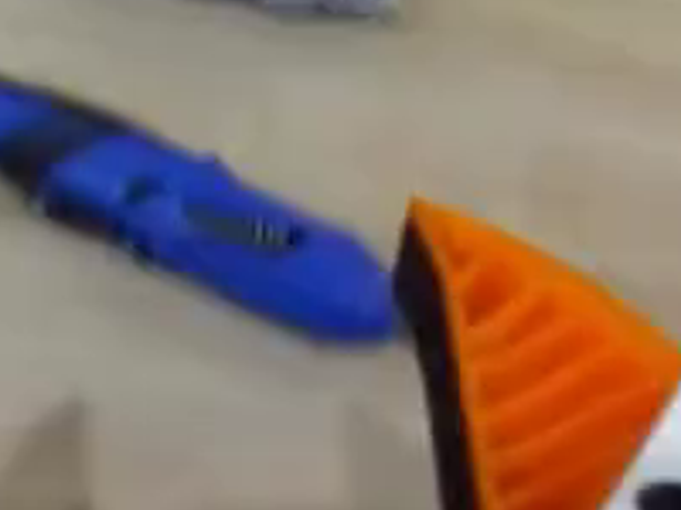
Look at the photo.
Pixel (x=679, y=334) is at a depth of 23 in.
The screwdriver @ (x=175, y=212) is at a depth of 20 in.
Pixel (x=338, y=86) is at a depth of 23 in.
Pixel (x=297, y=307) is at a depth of 20 in.
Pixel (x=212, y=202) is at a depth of 20 in.
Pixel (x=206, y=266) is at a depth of 20 in.
